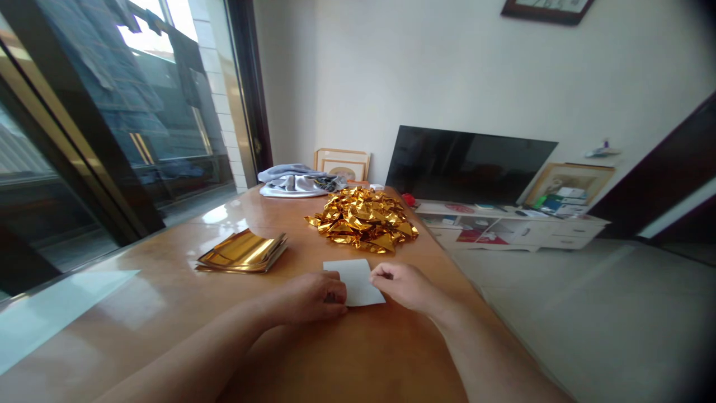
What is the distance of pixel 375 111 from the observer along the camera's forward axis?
148.5cm

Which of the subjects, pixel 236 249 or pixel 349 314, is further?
pixel 236 249

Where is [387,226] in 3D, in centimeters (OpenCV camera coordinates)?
(8.8, 8.3, 57.1)

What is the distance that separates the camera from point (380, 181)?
1567 millimetres

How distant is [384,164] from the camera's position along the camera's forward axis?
149.1 cm

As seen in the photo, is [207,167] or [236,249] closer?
[236,249]

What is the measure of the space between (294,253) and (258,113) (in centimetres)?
127.3

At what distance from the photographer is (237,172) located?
1.45 meters

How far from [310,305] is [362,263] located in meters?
0.19

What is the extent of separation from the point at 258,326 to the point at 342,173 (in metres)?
1.51

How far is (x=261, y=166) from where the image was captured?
1355mm

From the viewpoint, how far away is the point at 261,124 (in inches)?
47.26

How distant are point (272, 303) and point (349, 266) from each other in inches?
7.53

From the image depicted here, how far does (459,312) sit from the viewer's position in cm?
23.5

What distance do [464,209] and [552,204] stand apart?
1.01 m

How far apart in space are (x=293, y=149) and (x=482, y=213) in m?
1.82

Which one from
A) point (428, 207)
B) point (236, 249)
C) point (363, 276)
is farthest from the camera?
point (428, 207)

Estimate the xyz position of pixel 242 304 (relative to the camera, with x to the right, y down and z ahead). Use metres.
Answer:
(-0.149, 0.165, 0.227)

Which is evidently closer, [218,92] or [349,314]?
[349,314]

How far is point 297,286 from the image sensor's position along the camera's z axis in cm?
26.8

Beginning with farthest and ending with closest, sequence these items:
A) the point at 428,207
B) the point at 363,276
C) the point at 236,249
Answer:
the point at 428,207
the point at 236,249
the point at 363,276

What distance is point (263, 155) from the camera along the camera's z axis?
134.0cm

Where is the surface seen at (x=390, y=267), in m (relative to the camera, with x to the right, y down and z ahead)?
(0.054, 0.142, 0.314)
